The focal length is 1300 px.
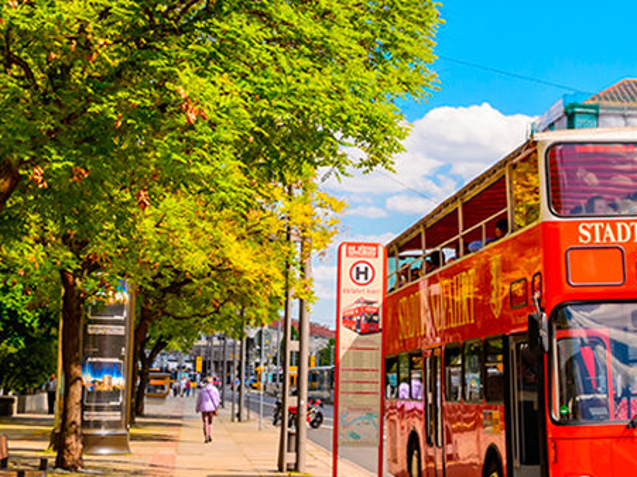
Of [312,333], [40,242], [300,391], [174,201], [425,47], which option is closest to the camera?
[425,47]

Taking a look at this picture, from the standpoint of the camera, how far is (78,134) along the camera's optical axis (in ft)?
39.7

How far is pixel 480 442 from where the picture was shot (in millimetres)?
15795

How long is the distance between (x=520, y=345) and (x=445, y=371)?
4.37 m

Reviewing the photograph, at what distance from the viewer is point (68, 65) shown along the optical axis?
12.2 meters

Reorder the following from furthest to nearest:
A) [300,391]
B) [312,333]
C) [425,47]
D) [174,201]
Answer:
[312,333] > [300,391] > [174,201] > [425,47]

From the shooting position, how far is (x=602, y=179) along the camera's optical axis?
12833 mm

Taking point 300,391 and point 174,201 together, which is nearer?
point 174,201

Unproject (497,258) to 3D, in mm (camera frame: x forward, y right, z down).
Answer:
(14652, 2021, 228)

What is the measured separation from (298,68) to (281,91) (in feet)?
1.74

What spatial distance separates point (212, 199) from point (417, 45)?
2762 mm

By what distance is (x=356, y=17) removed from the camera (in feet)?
43.8

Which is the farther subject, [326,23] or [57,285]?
[57,285]

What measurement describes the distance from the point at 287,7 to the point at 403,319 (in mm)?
10285

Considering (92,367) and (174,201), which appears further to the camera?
(92,367)

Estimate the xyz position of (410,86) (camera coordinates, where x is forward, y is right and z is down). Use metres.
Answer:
(13.94, 0.99, -1.63)

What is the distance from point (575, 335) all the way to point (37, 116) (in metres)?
5.42

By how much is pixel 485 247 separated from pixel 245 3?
468 centimetres

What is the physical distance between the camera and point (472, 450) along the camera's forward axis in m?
16.3

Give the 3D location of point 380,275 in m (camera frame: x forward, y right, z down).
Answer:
(15.94, 0.76, 0.45)

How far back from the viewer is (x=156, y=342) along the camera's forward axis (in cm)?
6228

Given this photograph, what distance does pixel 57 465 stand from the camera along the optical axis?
85.3 feet

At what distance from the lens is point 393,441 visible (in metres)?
23.6
